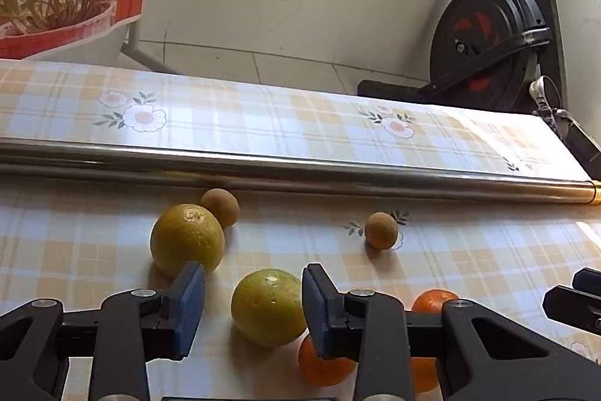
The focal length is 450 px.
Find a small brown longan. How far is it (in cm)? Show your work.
Position in the image: (381, 233)
Edges: (381, 212), (381, 249)
Apparent span = 249 - 212 = 37 px
Real span ≈ 2.8 cm
Distance = focal length × real span / apparent span = 450 × 2.8 / 37 = 34.1 cm
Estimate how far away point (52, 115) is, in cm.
36.3
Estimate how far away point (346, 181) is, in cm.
35.6
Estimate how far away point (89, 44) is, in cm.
102.2
